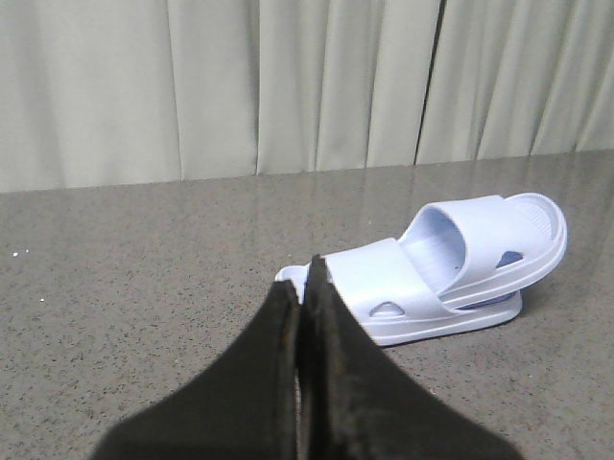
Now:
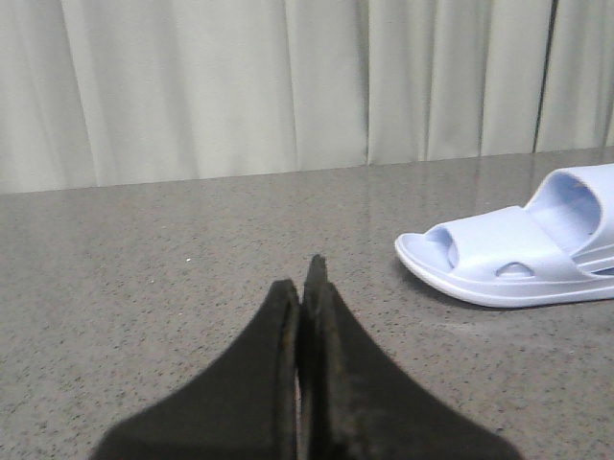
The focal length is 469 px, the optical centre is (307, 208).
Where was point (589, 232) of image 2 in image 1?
[456, 266]
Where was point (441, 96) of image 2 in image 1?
[330, 107]
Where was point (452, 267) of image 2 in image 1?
hidden
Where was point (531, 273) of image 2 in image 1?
[402, 312]
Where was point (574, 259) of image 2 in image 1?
[440, 297]
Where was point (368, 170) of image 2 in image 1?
[257, 181]
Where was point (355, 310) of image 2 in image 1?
hidden
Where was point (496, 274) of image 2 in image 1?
[370, 314]
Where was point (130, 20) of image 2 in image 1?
out of view
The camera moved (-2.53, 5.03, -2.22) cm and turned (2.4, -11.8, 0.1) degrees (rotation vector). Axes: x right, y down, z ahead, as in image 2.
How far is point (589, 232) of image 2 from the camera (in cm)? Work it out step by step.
Match in image 1: (456, 266)
Lens distortion: small
Corrected for the turn = (456, 266) rotated by (-2.4, 11.8, -0.1) degrees = (573, 292)
Disparity in y = 292 - 232 = 60 px
Pixels from centre = 292 - 208 = 84 px
Depth = (focal length * move down - pixels from centre * move ahead) / disparity = (469 * 5.03 - 84 * (-2.22)) / 60 = (2359.07 - (-186.48)) / 60 = 2545.55 / 60 = 42.4 cm
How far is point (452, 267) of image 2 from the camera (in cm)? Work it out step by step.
Match in image 1: hidden, so can't triangulate
Estimated depth ≈ 42.2 cm
